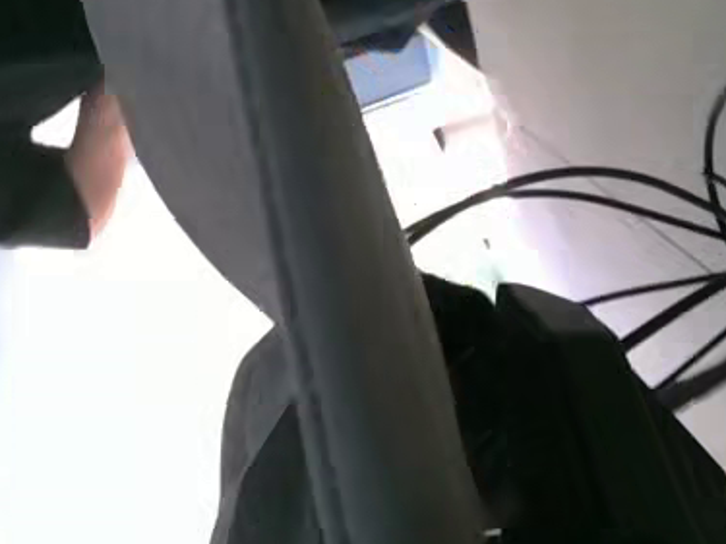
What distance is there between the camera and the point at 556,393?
0.070 meters

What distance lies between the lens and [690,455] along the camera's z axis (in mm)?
68

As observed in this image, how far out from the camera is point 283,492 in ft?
0.214

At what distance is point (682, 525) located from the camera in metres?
0.062

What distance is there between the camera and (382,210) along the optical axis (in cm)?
6.3

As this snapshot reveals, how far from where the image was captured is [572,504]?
6.5 cm

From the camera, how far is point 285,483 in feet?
0.215

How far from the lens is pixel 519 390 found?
0.246ft
